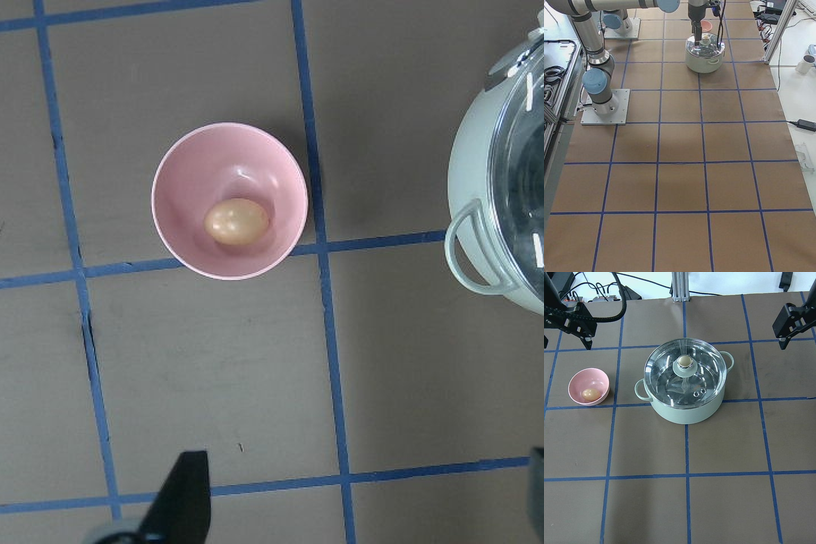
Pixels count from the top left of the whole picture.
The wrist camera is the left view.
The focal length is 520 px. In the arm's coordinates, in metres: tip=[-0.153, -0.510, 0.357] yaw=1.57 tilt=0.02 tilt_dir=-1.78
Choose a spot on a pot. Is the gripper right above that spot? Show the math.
Pot: at (472, 193)
Where the gripper would land: (344, 295)
Error right in the picture ≈ 0.097 m
Error up in the picture ≈ 0.093 m
Picture right, in the arm's axes = (cos(yaw), sin(yaw)) = (cos(1.57), sin(1.57)) = (0.001, 1.000)
Picture up, in the arm's axes = (-sin(yaw), cos(yaw)) = (-1.000, 0.001)
Move = error right × picture right + error up × picture up = 0.097 × (0.001, 1.000) + 0.093 × (-1.000, 0.001) = (-0.093, 0.097) m
Target = tip + move = (-0.153, -0.510) + (-0.093, 0.097) = (-0.246, -0.413) m
Distance to move = √((-0.093)² + 0.097²) = 0.134 m
Lined up (within 0.02 m)? 0.134 ≥ 0.02, so no
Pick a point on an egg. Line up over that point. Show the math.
Egg: at (237, 221)
Where the gripper would land: (344, 295)
Error right in the picture ≈ -0.096 m
Error up in the picture ≈ 0.074 m
Picture right, in the arm's axes = (cos(yaw), sin(yaw)) = (cos(1.57), sin(1.57)) = (0.001, 1.000)
Picture up, in the arm's axes = (-sin(yaw), cos(yaw)) = (-1.000, 0.001)
Move = error right × picture right + error up × picture up = -0.096 × (0.001, 1.000) + 0.074 × (-1.000, 0.001) = (-0.074, -0.096) m
Target = tip + move = (-0.153, -0.510) + (-0.074, -0.096) = (-0.227, -0.606) m
Distance to move = √((-0.074)² + (-0.096)²) = 0.121 m
Lined up before moving (within 0.02 m)? 0.121 ≥ 0.02, so no
